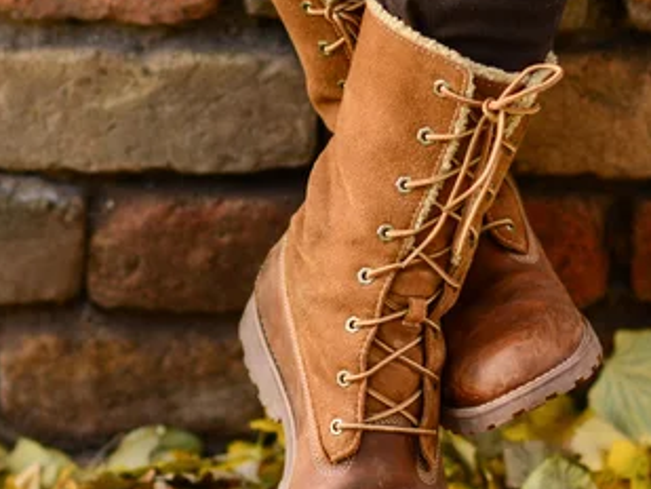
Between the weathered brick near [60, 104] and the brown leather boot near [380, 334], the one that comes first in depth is the brown leather boot.
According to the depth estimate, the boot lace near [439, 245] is 46.6 inches from the camera.
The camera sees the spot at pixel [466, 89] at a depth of 44.7 inches.
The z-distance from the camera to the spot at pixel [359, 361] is 46.9 inches.
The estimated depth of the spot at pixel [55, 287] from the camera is 57.3 inches.
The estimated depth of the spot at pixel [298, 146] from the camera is 56.3 inches.
